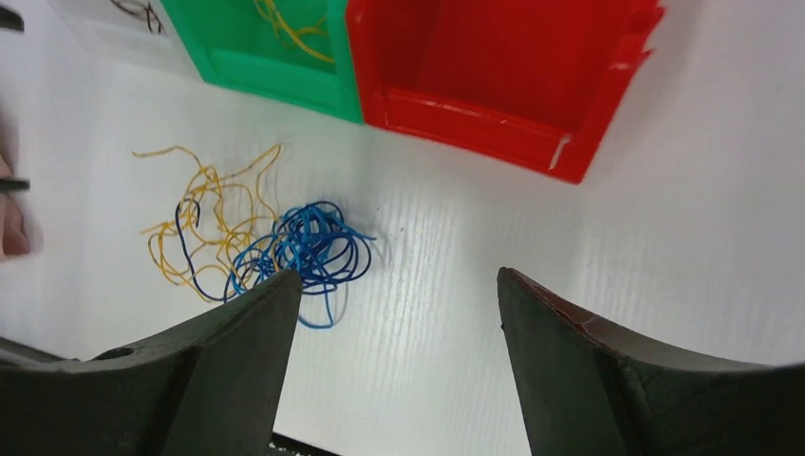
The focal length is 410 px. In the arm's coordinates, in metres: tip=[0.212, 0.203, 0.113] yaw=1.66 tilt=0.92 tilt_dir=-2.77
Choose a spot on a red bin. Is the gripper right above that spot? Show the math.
Red bin: pixel (496, 76)
Going straight down, the gripper lands at: (458, 253)
Gap right in the picture ≈ 0.022 m
Gap up in the picture ≈ 0.103 m
Picture right, in the arm's axes = (cos(yaw), sin(yaw)) = (cos(1.66), sin(1.66)) = (-0.089, 0.996)
Picture up, in the arm's axes = (-sin(yaw), cos(yaw)) = (-0.996, -0.089)
Move = gap right × picture right + gap up × picture up = 0.022 × (-0.089, 0.996) + 0.103 × (-0.996, -0.089) = (-0.105, 0.013) m
New position = tip + move = (0.212, 0.203) + (-0.105, 0.013) = (0.107, 0.216) m
Length of the move = √((-0.105)² + 0.013²) = 0.106 m
Lined up (within 0.02 m)? 0.106 ≥ 0.02, so no
